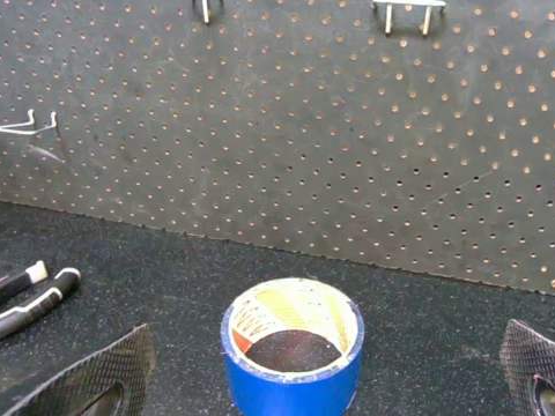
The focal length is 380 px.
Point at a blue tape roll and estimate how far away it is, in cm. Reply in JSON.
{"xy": [269, 392], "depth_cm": 21.5}
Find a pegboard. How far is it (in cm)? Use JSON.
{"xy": [473, 154], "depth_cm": 31.7}
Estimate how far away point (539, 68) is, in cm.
28.0
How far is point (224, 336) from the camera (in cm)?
23.1
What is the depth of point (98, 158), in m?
0.407
